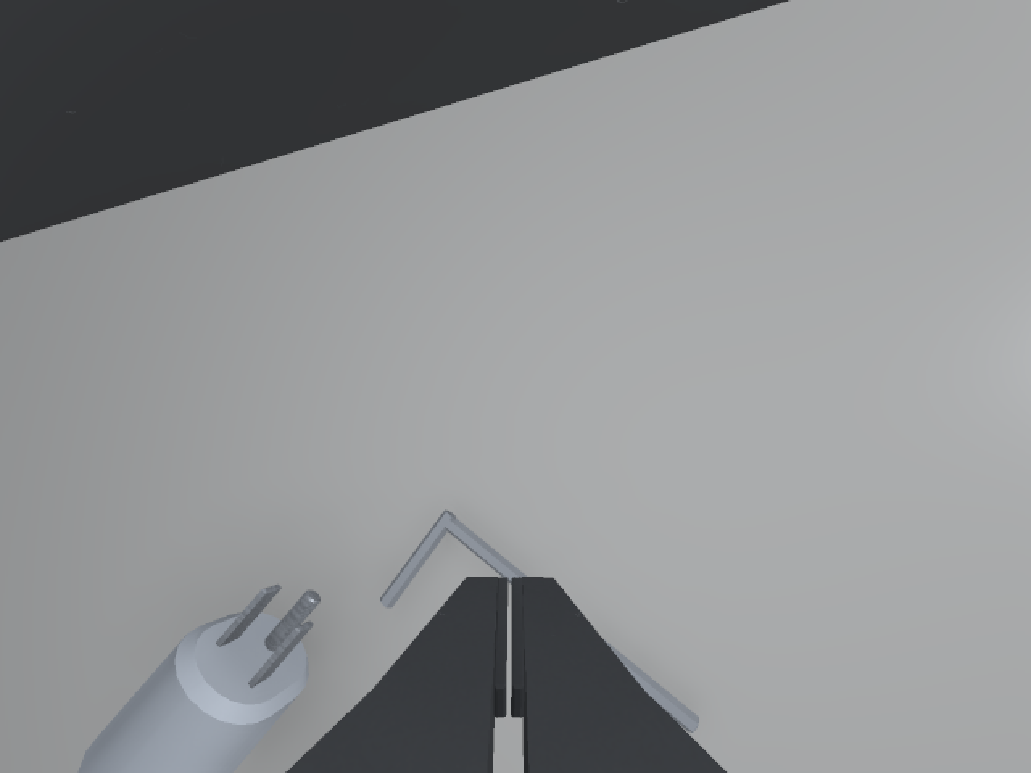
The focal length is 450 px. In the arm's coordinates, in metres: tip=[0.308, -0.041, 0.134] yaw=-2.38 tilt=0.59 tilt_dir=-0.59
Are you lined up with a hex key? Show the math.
Hex key: at (509, 569)
Spot straight below the gripper: (530, 556)
Error right in the picture ≈ -0.006 m
Error up in the picture ≈ -0.003 m
Picture right, in the arm's axes = (cos(yaw), sin(yaw)) = (cos(-2.38), sin(-2.38)) = (-0.724, -0.690)
Picture up, in the arm's axes = (-sin(yaw), cos(yaw)) = (0.690, -0.724)
Move = error right · picture right + error up · picture up = -0.006 · (-0.724, -0.690) + (-0.003) · (0.690, -0.724) = (0.002, 0.006) m
Goal = tip + move = (0.308, -0.041) + (0.002, 0.006) = (0.310, -0.035) m
Length of the move = √(0.002² + 0.006²) = 0.006 m
Lined up (within 0.02 m)? 0.006 < 0.02, so yes
